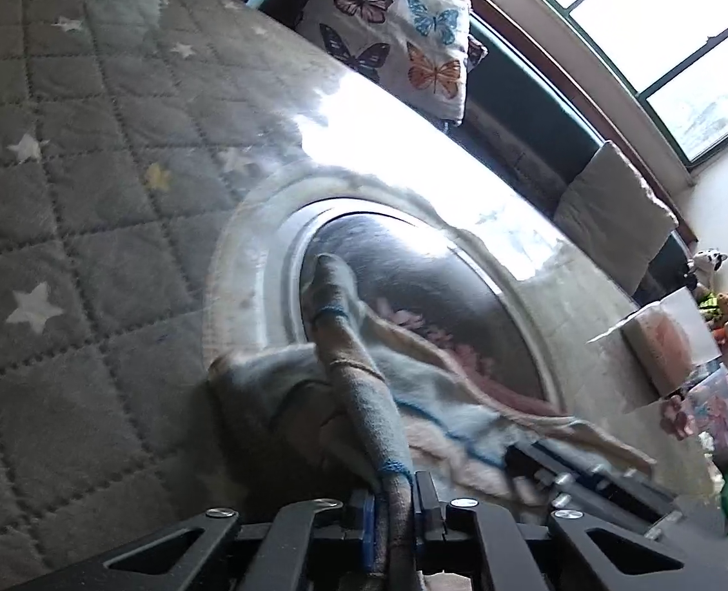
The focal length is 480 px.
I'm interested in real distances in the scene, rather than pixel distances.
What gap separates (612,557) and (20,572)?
0.168 m

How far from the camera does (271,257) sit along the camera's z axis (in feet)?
0.870

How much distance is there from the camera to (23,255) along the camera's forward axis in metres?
0.170

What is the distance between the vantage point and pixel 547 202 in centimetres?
193.0

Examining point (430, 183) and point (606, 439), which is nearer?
point (606, 439)

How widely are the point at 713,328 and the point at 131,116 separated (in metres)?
2.541

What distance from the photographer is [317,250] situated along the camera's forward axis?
11.60 inches

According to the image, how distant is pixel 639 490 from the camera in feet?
0.720

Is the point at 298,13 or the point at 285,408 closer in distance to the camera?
the point at 285,408

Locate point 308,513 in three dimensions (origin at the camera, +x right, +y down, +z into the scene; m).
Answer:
(-0.012, 0.045, 0.093)

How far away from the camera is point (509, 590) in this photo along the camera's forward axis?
61 millimetres

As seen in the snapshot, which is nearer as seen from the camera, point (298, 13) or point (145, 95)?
point (145, 95)

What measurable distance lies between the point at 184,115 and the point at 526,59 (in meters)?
2.037

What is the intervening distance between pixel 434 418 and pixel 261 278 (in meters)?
0.117

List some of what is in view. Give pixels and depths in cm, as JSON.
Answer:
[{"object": "butterfly pillow", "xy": [391, 24], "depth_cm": 130.6}, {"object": "quilted table", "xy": [36, 204], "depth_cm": 18.6}]

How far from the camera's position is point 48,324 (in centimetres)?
16.2

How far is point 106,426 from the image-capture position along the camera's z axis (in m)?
0.156

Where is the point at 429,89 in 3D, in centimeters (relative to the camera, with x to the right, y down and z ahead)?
(19.4, -65.8, 141.0)
